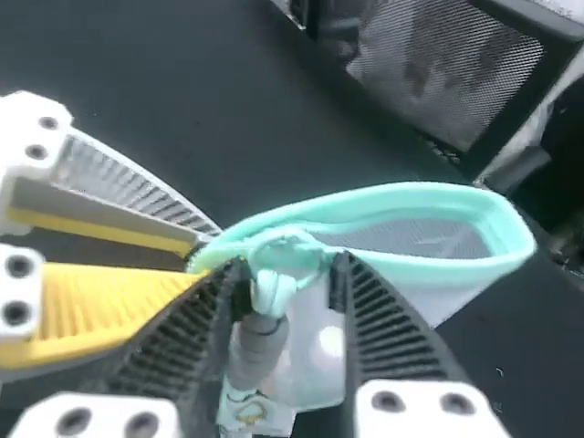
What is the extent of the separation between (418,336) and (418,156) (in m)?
0.414

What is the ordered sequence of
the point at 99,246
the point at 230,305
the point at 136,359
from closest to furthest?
the point at 136,359, the point at 230,305, the point at 99,246

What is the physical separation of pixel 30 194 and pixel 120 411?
0.068 meters

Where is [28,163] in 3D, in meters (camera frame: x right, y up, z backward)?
(-0.070, 0.014, -0.106)

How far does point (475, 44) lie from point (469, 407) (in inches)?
20.46

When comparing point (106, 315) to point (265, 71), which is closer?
point (106, 315)

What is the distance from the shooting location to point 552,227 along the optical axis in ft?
4.061

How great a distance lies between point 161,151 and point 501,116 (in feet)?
1.338

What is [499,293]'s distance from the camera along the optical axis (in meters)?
0.393

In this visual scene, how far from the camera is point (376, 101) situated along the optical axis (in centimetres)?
52.1

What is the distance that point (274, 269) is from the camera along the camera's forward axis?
130 millimetres

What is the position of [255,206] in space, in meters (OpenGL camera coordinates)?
(-0.043, 0.012, -0.378)

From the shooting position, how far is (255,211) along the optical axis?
0.375 metres

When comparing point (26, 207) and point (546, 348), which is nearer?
point (26, 207)

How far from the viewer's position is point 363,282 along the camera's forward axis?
11.4 cm

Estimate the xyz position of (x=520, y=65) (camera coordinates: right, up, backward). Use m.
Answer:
(0.249, 0.176, -0.471)

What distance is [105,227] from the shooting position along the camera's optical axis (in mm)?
126

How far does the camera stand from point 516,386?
0.341 metres

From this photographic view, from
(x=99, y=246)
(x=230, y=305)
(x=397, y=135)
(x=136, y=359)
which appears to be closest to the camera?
(x=136, y=359)

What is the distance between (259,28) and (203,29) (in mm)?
76

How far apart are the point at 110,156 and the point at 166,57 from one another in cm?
39.1

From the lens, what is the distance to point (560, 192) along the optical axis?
1177 millimetres

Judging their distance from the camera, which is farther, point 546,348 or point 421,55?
point 421,55
